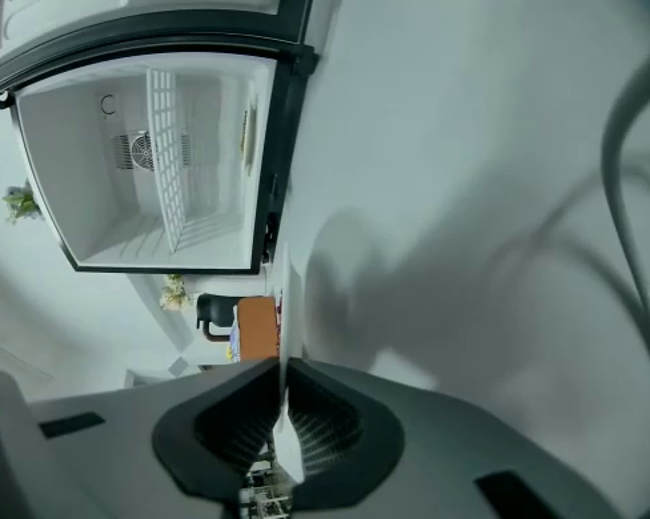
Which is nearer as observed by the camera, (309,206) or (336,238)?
(336,238)

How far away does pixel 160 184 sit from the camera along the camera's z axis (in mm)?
267

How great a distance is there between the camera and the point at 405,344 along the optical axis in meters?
0.103

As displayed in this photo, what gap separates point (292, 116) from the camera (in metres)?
0.251

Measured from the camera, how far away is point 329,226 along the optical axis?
18.9cm

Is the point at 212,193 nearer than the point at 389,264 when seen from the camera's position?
No

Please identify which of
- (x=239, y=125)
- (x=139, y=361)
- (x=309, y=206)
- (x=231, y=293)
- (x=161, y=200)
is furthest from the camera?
(x=139, y=361)

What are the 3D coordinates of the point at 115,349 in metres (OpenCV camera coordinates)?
(-2.248, 1.008, 1.358)

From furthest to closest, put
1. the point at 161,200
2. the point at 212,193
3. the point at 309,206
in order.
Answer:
the point at 212,193 > the point at 161,200 > the point at 309,206

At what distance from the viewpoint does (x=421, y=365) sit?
92mm

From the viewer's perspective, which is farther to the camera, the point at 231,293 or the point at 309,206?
the point at 231,293

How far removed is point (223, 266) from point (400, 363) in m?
0.397

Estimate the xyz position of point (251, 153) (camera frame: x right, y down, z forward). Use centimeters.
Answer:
(-11.1, -16.8, 28.0)

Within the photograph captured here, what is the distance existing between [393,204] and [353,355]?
112 mm

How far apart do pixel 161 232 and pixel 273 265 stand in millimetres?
301

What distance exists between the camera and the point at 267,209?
0.339 m

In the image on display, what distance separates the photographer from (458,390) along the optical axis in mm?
72

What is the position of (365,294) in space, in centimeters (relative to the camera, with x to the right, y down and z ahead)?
(2.8, 2.4, 13.8)

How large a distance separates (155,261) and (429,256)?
477 millimetres

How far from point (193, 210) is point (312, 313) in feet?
1.558

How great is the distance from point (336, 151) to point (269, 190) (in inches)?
6.93

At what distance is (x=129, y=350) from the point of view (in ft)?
4.737

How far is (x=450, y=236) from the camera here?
82mm
